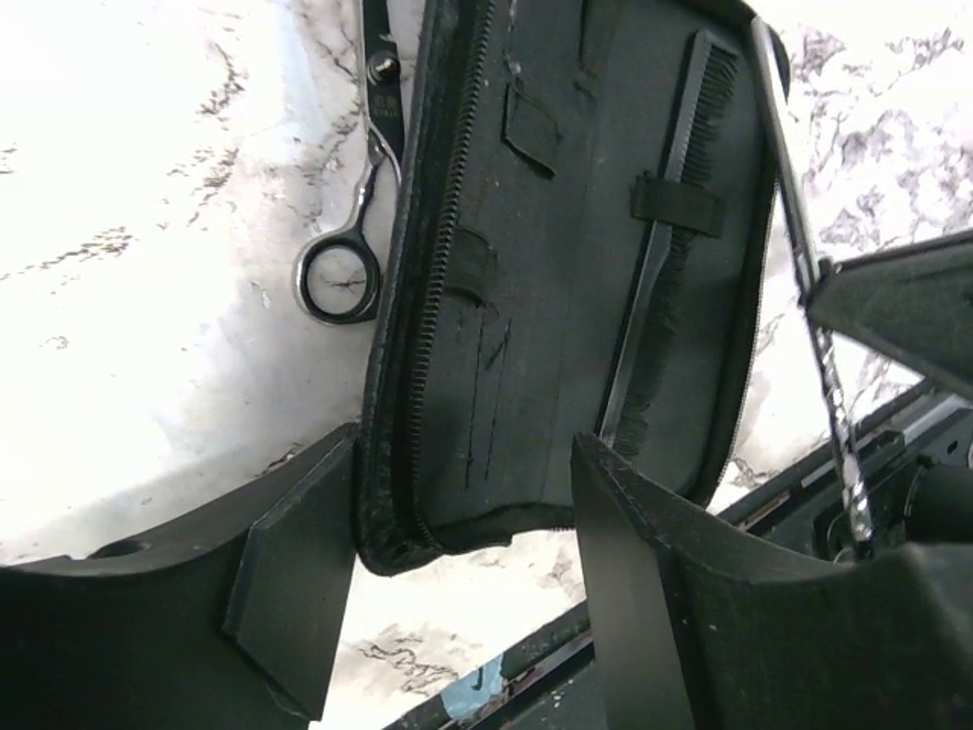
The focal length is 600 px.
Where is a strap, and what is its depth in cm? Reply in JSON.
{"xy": [666, 201], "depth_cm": 22.9}
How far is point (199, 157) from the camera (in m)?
0.16
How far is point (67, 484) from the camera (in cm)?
14.8
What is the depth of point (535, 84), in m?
0.19
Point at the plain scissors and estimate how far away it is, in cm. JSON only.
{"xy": [380, 52], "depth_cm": 17.3}
